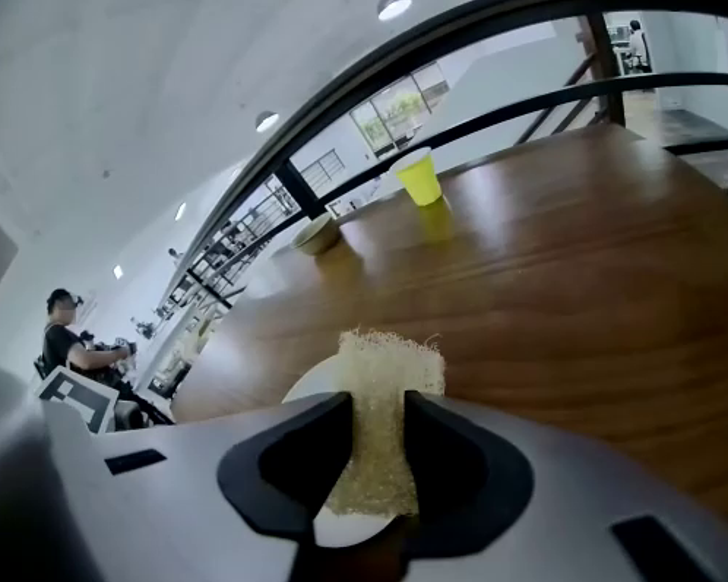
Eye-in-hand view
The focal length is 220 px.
Question: Do you have the yellow sponge in sight? Yes or no?
Answer: yes

Question: The point at (328, 268) — depth? Report lengths in cm.
Answer: 39.7 cm

Question: How far away does the point at (335, 269) sit from the point where this was shot? Report lengths in cm.
Answer: 37.7 cm

